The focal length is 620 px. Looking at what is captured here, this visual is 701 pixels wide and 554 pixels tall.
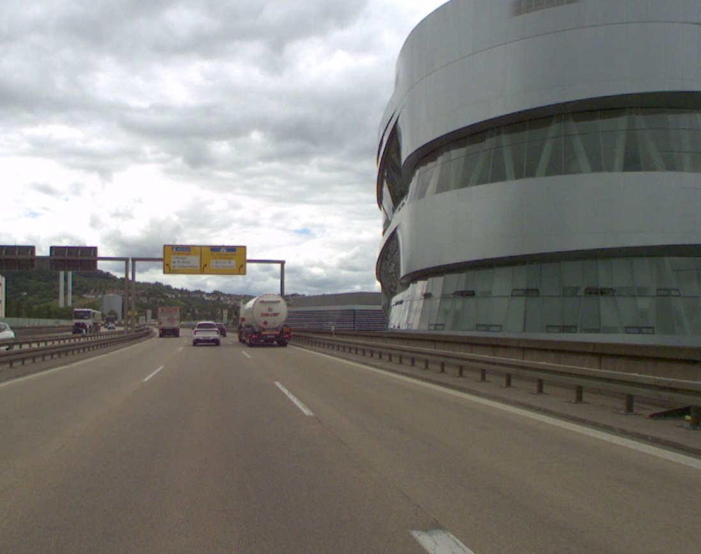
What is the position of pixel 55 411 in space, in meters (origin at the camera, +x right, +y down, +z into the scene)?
(-5.26, 2.35, 10.12)

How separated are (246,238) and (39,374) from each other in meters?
42.4

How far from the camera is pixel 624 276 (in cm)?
6614

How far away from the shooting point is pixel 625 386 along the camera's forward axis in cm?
1018

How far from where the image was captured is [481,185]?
226 feet

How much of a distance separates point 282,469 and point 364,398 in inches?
252

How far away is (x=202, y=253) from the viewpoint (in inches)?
2299

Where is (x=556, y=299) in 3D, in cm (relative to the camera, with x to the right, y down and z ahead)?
(1879, 234, 6604)

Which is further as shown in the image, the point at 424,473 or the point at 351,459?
the point at 351,459

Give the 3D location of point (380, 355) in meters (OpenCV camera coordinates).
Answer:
(0.92, 3.04, 24.86)

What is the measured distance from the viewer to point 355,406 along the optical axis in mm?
11449

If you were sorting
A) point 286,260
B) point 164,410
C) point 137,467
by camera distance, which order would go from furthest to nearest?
1. point 286,260
2. point 164,410
3. point 137,467

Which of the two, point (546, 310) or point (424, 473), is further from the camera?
point (546, 310)

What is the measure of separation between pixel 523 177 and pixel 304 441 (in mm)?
62334

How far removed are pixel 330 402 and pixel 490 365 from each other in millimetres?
4242

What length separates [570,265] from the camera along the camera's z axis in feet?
219

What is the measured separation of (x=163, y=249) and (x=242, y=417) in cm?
5262

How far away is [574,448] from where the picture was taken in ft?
26.2

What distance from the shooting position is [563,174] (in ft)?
216

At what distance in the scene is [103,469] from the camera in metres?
6.09

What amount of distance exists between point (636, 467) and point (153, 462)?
5.02m

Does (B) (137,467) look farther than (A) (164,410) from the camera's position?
No

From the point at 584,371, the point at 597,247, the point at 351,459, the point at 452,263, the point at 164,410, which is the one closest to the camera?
the point at 351,459
